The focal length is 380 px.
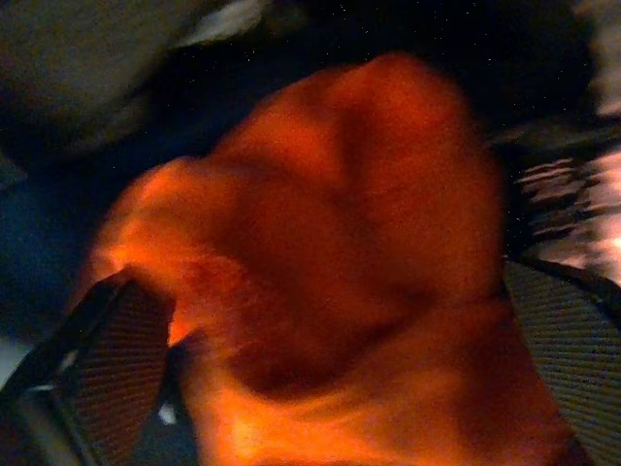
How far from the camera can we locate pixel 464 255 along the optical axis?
0.333 ft

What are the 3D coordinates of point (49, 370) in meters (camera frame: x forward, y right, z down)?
(0.060, -0.042, 0.022)

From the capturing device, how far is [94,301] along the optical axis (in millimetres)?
77

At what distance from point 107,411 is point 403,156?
89 millimetres

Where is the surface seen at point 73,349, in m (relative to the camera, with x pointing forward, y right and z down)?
(0.064, -0.040, 0.020)

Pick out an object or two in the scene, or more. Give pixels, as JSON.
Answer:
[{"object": "coral red garment", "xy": [331, 253]}]

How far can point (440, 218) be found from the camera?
0.334 feet

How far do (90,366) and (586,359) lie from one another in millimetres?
96

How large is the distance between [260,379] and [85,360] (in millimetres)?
39

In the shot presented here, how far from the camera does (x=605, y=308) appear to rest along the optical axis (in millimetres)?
73

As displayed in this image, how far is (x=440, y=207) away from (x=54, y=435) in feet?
0.31

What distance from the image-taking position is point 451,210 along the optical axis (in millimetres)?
102

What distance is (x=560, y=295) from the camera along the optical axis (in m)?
0.08

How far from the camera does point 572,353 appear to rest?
82mm

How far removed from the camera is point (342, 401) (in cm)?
8.7
